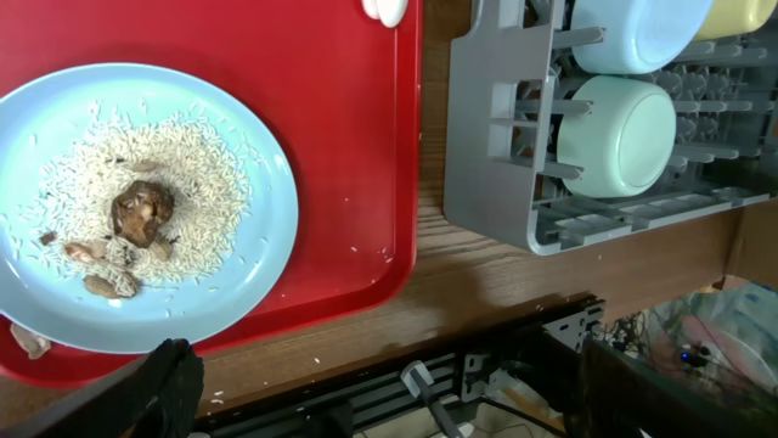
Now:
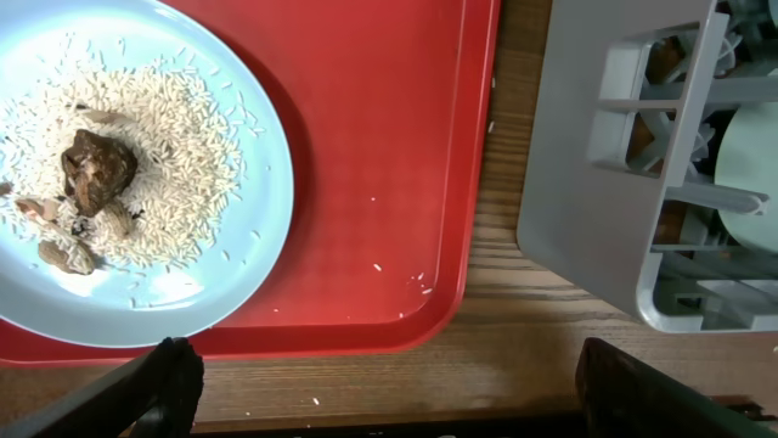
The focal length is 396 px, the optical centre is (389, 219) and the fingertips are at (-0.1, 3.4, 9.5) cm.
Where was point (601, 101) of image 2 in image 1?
[492, 119]
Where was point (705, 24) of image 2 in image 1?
[545, 80]
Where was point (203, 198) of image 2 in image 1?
[224, 219]
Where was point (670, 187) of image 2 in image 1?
[538, 172]
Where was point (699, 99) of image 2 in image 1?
[547, 120]
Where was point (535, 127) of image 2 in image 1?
[448, 133]
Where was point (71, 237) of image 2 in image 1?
[119, 268]
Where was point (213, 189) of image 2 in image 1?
[230, 210]
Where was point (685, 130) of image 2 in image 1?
[542, 138]
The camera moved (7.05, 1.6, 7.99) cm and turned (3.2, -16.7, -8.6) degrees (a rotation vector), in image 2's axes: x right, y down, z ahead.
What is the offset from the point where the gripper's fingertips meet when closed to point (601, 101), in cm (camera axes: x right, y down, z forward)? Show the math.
Match in image 1: (492, 119)
Lens distortion: small
With the camera's turn undone = (492, 119) rotated by (-3.2, 16.7, 8.6) degrees = (642, 158)
Disparity in y = 158 - 101 = 57 px
Pixels from centre = 158 - 219 = -61 px
Depth = (focal length * move down - pixels from centre * move ahead) / disparity = (396 * 1.6 - (-61) * 7.99) / 57 = (633.6 - (-487.39)) / 57 = 1120.99 / 57 = 19.7 cm
Right of the camera = (x - centre x) * depth / focal length = (601 - 389) * 19.7 / 396 = 10.5 cm
Down from the camera = (y - centre y) * depth / focal length = (101 - 219) * 19.7 / 396 = -5.9 cm
Offset = (right, down, depth) - fingertips = (10.5, -5.9, 19.7) - (-0.1, 3.4, 9.5) = (10.6, -9.3, 10.2) cm
Is that point where the fingertips would close? no
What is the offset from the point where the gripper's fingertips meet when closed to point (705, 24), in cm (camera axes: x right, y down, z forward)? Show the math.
Match in image 1: (545, 80)
Lens distortion: small
With the camera's turn undone = (545, 80) rotated by (-3.2, 16.7, 8.6) degrees = (718, 119)
Disparity in y = 119 - 24 = 95 px
Pixels from centre = 119 - 219 = -100 px
Depth = (focal length * move down - pixels from centre * move ahead) / disparity = (396 * 1.6 - (-100) * 7.99) / 95 = (633.6 - (-799)) / 95 = 1432.6 / 95 = 15.1 cm
Right of the camera ~ 12.2 cm
Down from the camera ~ -7.5 cm
Offset = (right, down, depth) - fingertips = (12.2, -7.5, 15.1) - (-0.1, 3.4, 9.5) = (12.3, -10.9, 5.6) cm
Is that point where the fingertips would close? no
